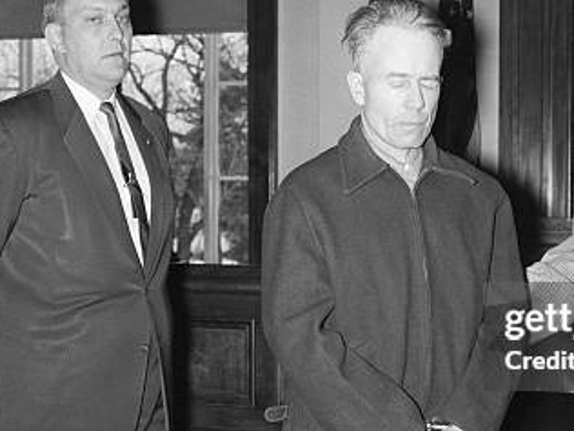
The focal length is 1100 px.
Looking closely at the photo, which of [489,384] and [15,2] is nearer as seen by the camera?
[489,384]

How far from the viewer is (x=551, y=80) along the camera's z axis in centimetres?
496

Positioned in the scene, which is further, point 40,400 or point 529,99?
point 529,99

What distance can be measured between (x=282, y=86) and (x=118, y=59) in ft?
8.13

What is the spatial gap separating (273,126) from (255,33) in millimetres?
429

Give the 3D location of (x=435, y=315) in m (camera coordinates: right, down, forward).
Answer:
(0.24, 0.16, 1.78)

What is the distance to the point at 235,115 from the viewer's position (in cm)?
685

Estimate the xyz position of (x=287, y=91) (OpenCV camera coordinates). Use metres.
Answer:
(0.01, -0.54, 4.82)

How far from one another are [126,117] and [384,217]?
3.16ft

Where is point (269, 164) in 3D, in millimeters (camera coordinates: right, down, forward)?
(-75, -224, 4851)

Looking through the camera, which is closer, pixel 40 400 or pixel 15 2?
pixel 40 400

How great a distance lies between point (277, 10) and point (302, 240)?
10.8 ft

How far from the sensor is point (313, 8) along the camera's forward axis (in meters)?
4.80

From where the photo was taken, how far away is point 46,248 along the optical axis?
2295 mm

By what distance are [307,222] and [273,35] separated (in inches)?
127

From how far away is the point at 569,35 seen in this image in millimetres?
4933

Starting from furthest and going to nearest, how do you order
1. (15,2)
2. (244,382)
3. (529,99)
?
(15,2) → (529,99) → (244,382)

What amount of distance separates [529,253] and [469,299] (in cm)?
305

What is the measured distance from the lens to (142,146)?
253 centimetres

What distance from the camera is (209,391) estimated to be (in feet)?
13.8

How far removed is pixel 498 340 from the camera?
1852 mm

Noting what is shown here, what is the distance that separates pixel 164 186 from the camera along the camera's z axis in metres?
2.52

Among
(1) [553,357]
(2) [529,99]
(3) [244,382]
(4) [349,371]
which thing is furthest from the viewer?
(2) [529,99]
